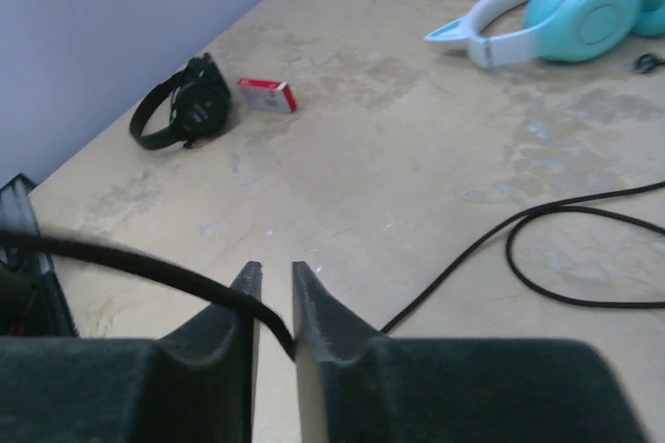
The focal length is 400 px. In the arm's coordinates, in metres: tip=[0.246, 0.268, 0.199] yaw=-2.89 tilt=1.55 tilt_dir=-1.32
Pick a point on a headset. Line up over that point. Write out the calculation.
Headset: at (196, 85)
Where the gripper would land: (381, 397)
Error right in the image ≈ -0.155 m
Error up in the image ≈ 0.364 m
Image right, in the arm's axes = (cos(yaw), sin(yaw)) = (cos(-2.89), sin(-2.89)) = (-0.969, -0.249)
Image up, in the arm's axes = (-sin(yaw), cos(yaw)) = (0.249, -0.969)
Move = error right * image right + error up * image up = -0.155 * (-0.969, -0.249) + 0.364 * (0.249, -0.969) = (0.241, -0.314) m
Goal = tip + move = (0.246, 0.268) + (0.241, -0.314) = (0.487, -0.046) m
Length of the move = sqrt(0.241^2 + (-0.314)^2) = 0.396 m
Lined up to begin with (within 0.02 m)? 0.396 >= 0.02, so no
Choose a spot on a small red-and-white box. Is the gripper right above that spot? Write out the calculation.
Small red-and-white box: at (266, 94)
Where the gripper would land: (381, 397)
Error right in the image ≈ -0.079 m
Error up in the image ≈ 0.356 m
Image right, in the arm's axes = (cos(yaw), sin(yaw)) = (cos(-2.89), sin(-2.89)) = (-0.969, -0.249)
Image up, in the arm's axes = (-sin(yaw), cos(yaw)) = (0.249, -0.969)
Move = error right * image right + error up * image up = -0.079 * (-0.969, -0.249) + 0.356 * (0.249, -0.969) = (0.165, -0.325) m
Goal = tip + move = (0.246, 0.268) + (0.165, -0.325) = (0.411, -0.057) m
Length of the move = sqrt(0.165^2 + (-0.325)^2) = 0.364 m
Lined up (within 0.02 m)? 0.364 >= 0.02, so no
